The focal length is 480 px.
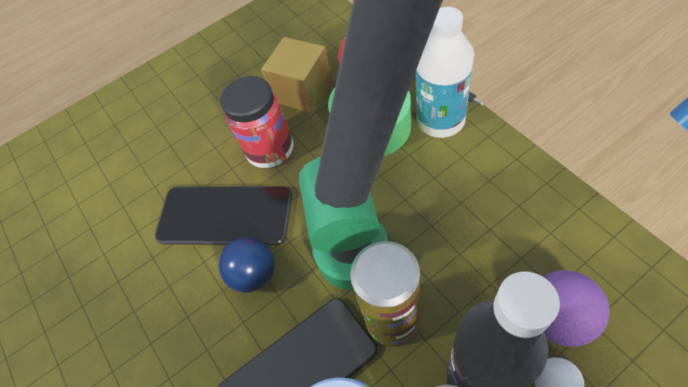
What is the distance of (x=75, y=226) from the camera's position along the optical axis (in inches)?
23.12

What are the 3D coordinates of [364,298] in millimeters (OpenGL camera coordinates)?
(15, -78, -358)

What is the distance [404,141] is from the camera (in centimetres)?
58.3

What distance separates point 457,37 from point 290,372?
365 millimetres

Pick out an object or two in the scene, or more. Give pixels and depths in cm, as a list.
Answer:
- ball [560,383]: 39.3 cm
- cube [299,73]: 58.4 cm
- phone [299,362]: 46.1 cm

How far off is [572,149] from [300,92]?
109.0cm

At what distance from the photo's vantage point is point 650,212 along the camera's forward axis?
1279 millimetres

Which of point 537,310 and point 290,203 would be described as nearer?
point 537,310

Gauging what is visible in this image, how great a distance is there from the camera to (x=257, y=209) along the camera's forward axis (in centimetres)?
55.6

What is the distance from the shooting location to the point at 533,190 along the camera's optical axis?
530 mm

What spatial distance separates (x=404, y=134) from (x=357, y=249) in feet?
0.593

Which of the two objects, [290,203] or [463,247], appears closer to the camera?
[463,247]

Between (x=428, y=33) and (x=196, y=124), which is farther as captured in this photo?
(x=196, y=124)

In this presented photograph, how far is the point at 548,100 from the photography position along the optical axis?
4.959 feet

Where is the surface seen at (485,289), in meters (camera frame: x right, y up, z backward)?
(0.142, -0.097, -0.481)

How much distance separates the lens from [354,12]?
257 mm

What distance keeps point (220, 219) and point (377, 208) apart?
0.181m

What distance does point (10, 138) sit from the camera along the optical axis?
1740mm
